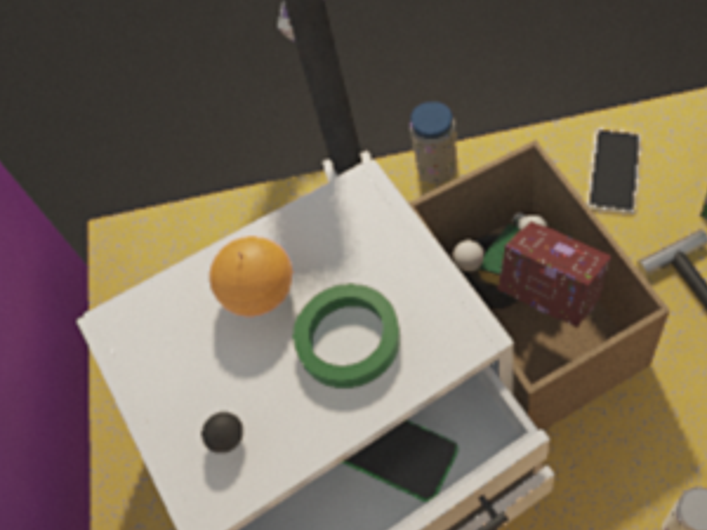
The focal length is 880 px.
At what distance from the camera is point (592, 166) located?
51.64 inches

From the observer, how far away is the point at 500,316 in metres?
1.221

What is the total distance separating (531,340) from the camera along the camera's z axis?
1.197 m

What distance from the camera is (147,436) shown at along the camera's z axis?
927mm

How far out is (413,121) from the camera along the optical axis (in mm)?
1250

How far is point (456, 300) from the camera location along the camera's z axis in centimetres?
94.5

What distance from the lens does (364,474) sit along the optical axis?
956 mm

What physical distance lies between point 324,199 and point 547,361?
1.278 feet

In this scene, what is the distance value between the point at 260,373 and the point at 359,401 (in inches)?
4.27

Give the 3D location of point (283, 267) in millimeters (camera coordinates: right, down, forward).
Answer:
(-69, 1, 931)

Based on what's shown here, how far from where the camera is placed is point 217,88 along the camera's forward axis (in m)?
2.508

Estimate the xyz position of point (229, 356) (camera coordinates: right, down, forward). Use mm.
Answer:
(-124, 93, 956)

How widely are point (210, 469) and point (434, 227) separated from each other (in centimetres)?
46.0

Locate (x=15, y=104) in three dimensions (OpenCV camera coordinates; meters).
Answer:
(-0.908, -0.445, 2.576)

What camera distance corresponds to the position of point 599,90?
2.316m
